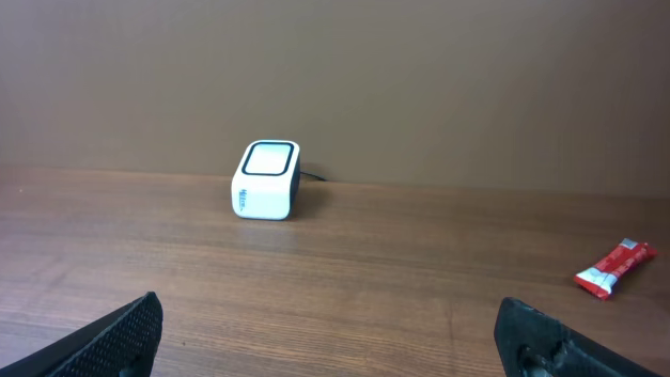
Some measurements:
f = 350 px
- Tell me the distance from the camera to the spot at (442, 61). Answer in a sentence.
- The distance between the lens and the spot at (442, 61) is 53.7 centimeters.
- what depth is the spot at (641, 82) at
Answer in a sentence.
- Seen from the camera, the spot at (641, 82) lies at a depth of 51.2 centimeters.
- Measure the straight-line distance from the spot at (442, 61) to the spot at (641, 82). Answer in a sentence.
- The direct distance between the spot at (442, 61) and the spot at (641, 82) works out to 28.8 centimeters.
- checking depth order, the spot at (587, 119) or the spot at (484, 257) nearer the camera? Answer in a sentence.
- Looking at the spot at (587, 119) and the spot at (484, 257), the camera sits closer to the spot at (484, 257).
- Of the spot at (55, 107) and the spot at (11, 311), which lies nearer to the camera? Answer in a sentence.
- Of the spot at (55, 107) and the spot at (11, 311), the camera is closer to the spot at (11, 311).
